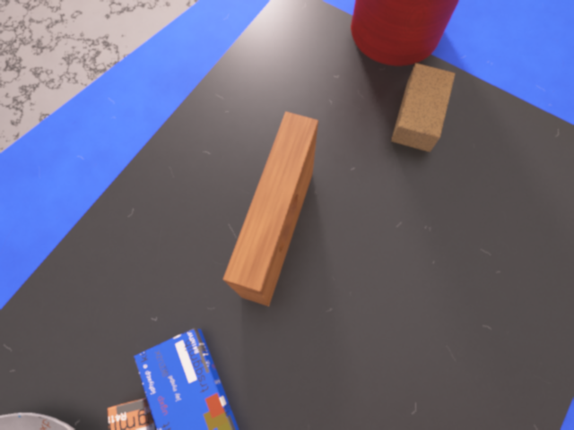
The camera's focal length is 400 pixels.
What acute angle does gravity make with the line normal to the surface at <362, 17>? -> Roughly 90°.
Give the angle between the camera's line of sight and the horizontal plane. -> Roughly 71°.
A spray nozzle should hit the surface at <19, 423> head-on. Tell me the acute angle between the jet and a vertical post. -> Roughly 39°.
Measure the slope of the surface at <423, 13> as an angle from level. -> Roughly 90°.
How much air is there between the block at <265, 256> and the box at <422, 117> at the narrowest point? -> Roughly 0.083 m.
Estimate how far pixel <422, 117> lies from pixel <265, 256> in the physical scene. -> Roughly 0.205 m.
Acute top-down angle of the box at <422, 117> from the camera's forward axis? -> Roughly 21°.
